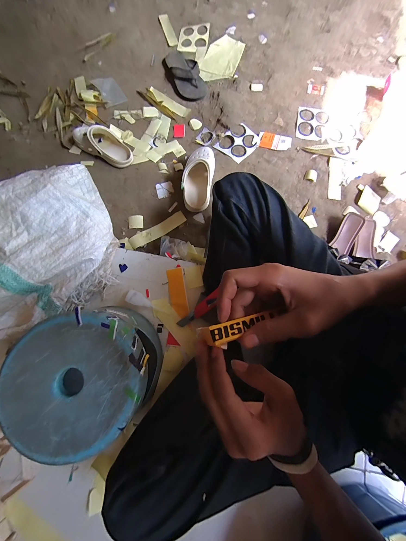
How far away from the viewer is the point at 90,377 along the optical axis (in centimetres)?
33.2

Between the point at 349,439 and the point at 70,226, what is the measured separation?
654 millimetres

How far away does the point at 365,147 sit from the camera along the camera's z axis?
0.737 metres

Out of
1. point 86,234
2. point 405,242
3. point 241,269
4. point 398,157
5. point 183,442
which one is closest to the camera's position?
point 241,269

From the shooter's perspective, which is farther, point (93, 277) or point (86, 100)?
point (86, 100)

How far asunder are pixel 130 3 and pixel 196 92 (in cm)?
65.1

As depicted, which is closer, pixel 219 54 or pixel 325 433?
pixel 325 433

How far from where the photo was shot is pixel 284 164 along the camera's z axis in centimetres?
72.2

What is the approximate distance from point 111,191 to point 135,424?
69.1 cm

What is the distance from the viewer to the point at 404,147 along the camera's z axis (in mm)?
777

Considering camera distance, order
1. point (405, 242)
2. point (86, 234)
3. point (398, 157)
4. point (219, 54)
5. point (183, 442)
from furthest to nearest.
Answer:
point (219, 54), point (398, 157), point (405, 242), point (86, 234), point (183, 442)

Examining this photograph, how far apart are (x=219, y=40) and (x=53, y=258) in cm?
112.7

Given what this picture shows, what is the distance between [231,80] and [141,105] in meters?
0.376

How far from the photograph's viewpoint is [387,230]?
26.46 inches

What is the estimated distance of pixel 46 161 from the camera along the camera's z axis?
751 mm

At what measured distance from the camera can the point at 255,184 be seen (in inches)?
17.82

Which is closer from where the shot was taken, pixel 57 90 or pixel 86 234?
pixel 86 234

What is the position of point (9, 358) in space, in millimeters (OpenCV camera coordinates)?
(-308, 140, 322)

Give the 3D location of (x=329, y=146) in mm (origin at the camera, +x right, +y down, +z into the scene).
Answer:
(459, -449, 729)

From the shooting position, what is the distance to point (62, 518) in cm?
42.0

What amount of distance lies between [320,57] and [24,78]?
47.81 inches

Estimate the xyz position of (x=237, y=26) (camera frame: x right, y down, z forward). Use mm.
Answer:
(148, -1055, 871)

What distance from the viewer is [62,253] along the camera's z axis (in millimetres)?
414
